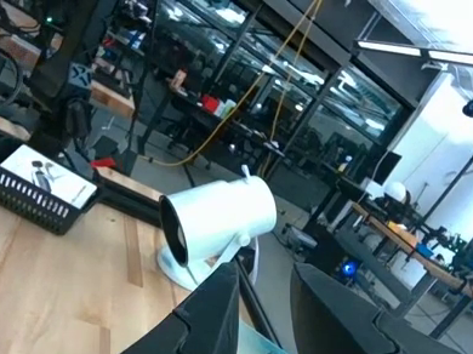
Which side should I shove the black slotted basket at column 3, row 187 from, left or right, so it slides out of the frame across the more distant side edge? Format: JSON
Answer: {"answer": "left"}
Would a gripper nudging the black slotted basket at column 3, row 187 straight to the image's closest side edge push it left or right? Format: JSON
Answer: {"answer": "left"}
